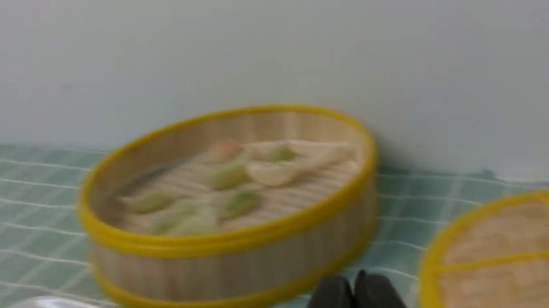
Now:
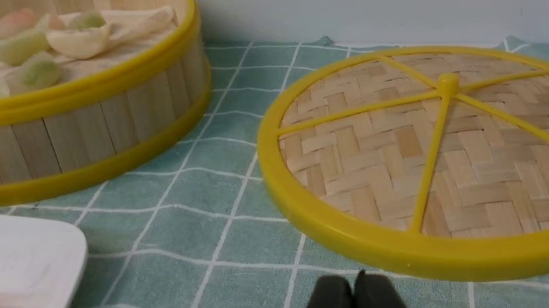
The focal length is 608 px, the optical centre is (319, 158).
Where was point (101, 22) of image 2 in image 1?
[291, 155]
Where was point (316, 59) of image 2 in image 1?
[479, 193]
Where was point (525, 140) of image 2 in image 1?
out of view
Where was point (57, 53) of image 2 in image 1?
[253, 180]
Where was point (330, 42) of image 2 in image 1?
[492, 175]
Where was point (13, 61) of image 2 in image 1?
[217, 186]
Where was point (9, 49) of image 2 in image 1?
[216, 178]
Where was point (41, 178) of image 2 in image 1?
[237, 296]
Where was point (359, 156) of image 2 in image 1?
[515, 304]
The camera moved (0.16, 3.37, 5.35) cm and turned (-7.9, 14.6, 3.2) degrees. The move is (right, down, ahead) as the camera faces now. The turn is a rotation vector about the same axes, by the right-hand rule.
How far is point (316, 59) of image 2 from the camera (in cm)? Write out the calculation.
Match in image 1: (479, 193)
Lens distortion: small
With the camera's turn undone = (479, 193) rotated by (7.9, -14.6, -3.2) degrees = (320, 104)
Disparity in y = 104 - 59 = 45 px
Pixels from centre = 104 - 158 = -54 px
Depth = (focal length * move down - pixels from centre * move ahead) / disparity = (608 * 3.37 - (-54) * 5.35) / 45 = (2048.96 - (-288.9)) / 45 = 2337.86 / 45 = 52.0 cm
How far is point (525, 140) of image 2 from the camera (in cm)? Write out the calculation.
Match in image 1: out of view, so can't triangulate
Depth ~ 36.5 cm
